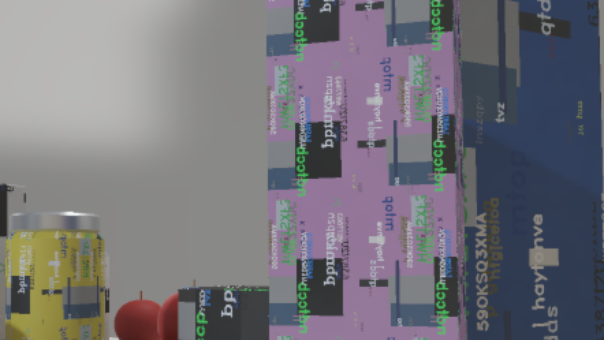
**What's the range from the camera to the jar near (55, 299)?**
roughly 54.6 cm

**Give me the depth of the box near (366, 245).**
roughly 26.1 cm

**For this image, determine the depth of the spot at (298, 314).**
roughly 26.4 cm

**If I'm looking through this camera, how far away is the spot at (358, 296)?**
roughly 25.9 cm

**How far away from the viewer does the spot at (483, 175) sit?**
roughly 39.6 cm

**Next: the spot at (319, 329) or the spot at (92, 253), which is closer to the camera?**
the spot at (319, 329)

